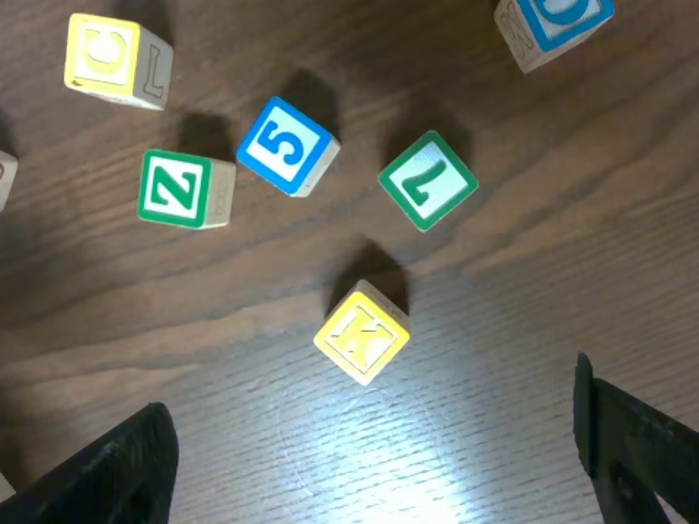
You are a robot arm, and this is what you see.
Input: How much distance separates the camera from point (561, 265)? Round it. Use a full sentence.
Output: Point (561, 265) lies at roughly 22cm from the camera.
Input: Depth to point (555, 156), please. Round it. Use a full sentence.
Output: The distance from the camera to point (555, 156) is 21cm.
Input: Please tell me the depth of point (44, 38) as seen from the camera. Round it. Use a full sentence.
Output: The distance between the lens and point (44, 38) is 23cm.
